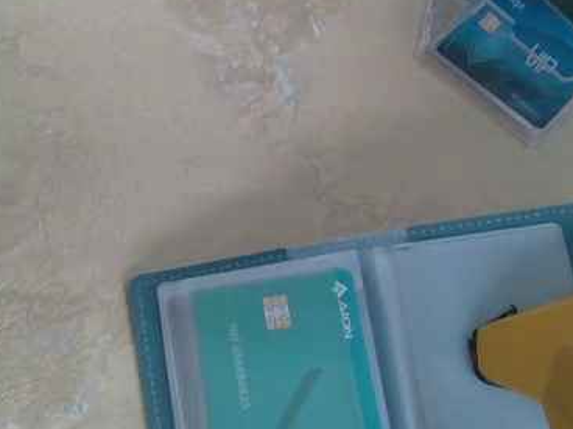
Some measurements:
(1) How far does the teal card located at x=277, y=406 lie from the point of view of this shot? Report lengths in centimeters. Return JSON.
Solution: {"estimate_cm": 20.6}
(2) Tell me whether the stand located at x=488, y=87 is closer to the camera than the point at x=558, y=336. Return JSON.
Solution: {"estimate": false}
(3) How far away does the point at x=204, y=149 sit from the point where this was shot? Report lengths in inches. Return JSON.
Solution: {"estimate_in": 9.9}
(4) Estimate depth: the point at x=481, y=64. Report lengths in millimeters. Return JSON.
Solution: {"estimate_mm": 351}
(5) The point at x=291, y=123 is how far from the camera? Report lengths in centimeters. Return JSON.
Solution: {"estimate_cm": 28.2}
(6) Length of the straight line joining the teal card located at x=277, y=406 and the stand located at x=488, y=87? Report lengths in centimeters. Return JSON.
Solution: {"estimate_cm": 24.0}
